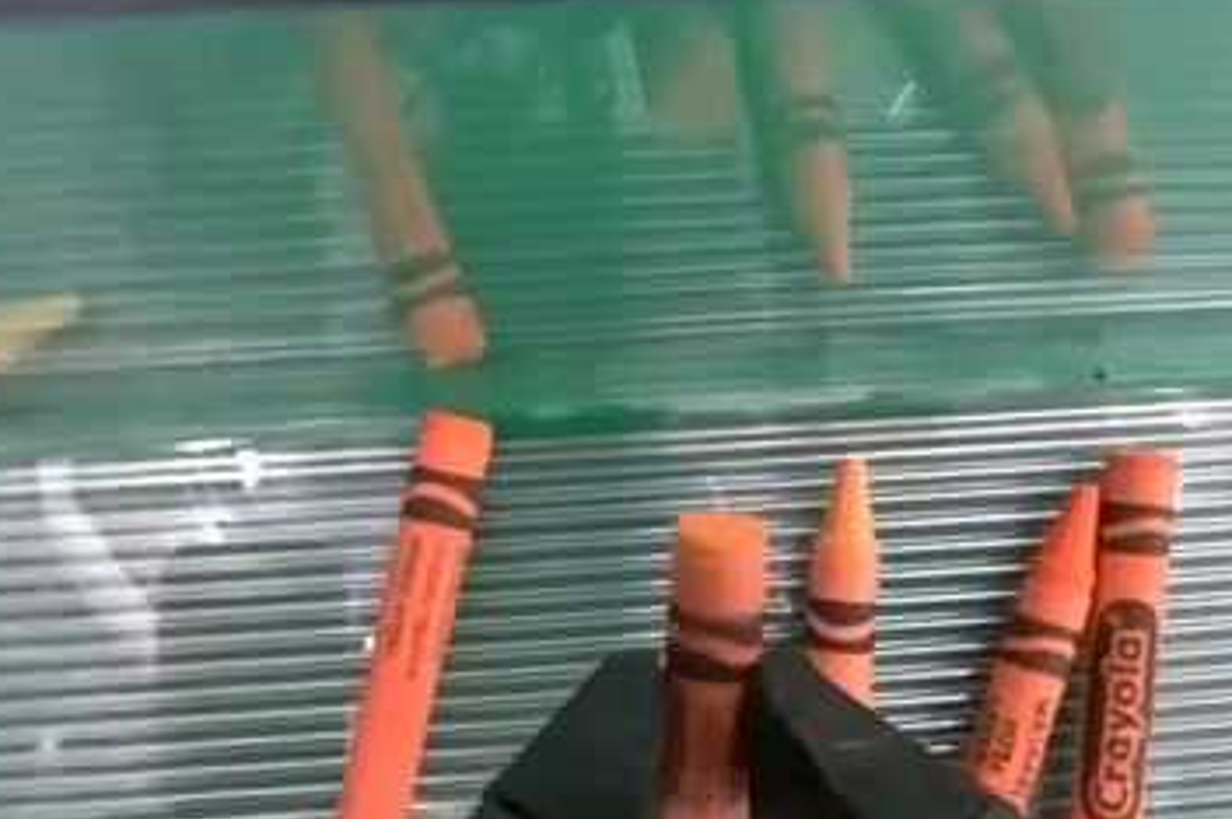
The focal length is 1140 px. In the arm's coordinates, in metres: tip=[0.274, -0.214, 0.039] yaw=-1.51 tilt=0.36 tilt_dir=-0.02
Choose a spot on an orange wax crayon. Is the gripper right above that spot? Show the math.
Orange wax crayon: at (698, 771)
Going straight down, the gripper lands at: (685, 661)
Gap right in the picture ≈ -0.003 m
Gap up in the picture ≈ -0.004 m
Picture right, in the arm's axes = (cos(yaw), sin(yaw)) = (cos(-1.51), sin(-1.51)) = (0.061, -0.998)
Picture up, in the arm's axes = (-sin(yaw), cos(yaw)) = (0.998, 0.061)
Move = gap right × picture right + gap up × picture up = -0.003 × (0.061, -0.998) + (-0.004) × (0.998, 0.061) = (-0.004, 0.003) m
Goal = tip + move = (0.274, -0.214) + (-0.004, 0.003) = (0.270, -0.211) m
Distance to move = √((-0.004)² + 0.003²) = 0.005 m
Lined up (within 0.02 m)? 0.005 < 0.02, so yes
